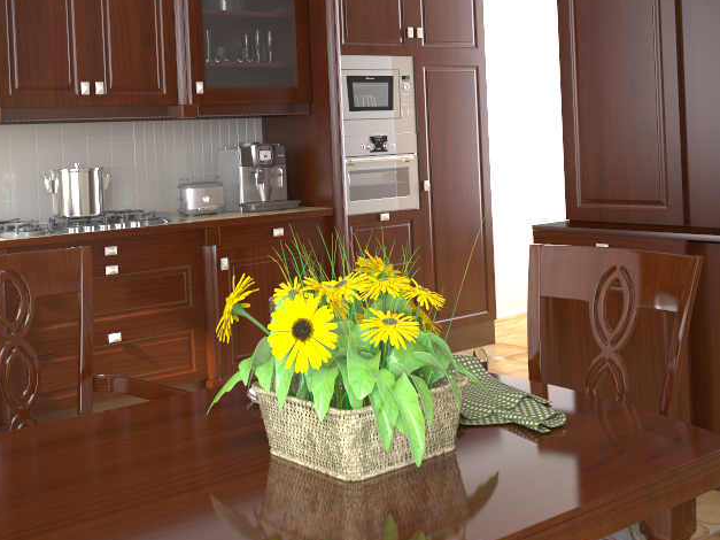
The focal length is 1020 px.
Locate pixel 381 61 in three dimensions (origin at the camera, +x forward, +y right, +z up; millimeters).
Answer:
(4878, 106, 1015)

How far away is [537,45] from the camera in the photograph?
20.9 ft

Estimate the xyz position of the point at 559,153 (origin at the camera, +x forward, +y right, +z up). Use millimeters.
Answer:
(6556, 1303, 757)

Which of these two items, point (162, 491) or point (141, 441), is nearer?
point (162, 491)

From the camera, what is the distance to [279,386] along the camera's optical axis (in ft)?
3.84

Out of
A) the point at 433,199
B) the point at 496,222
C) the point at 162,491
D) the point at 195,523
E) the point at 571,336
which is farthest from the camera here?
the point at 496,222

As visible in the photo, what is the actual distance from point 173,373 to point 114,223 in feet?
2.25

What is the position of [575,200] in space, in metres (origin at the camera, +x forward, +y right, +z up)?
(3.65, 0.78, 0.25)

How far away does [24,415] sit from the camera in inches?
78.8

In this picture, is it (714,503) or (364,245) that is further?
(364,245)

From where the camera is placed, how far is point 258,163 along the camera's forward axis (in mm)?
4728

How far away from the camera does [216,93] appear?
175 inches

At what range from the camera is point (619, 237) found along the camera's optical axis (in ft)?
10.9

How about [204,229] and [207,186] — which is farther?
[207,186]

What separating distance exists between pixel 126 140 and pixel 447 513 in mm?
3932

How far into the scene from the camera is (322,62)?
4683 millimetres

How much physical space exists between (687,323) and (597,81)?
2.14 m

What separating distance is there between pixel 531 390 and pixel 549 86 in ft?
17.1

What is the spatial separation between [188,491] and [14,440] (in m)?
0.36

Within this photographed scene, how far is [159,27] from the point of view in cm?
427

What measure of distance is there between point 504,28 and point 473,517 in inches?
215

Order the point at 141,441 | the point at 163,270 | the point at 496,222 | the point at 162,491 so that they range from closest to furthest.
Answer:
the point at 162,491, the point at 141,441, the point at 163,270, the point at 496,222

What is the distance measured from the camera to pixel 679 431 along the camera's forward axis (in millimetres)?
1291
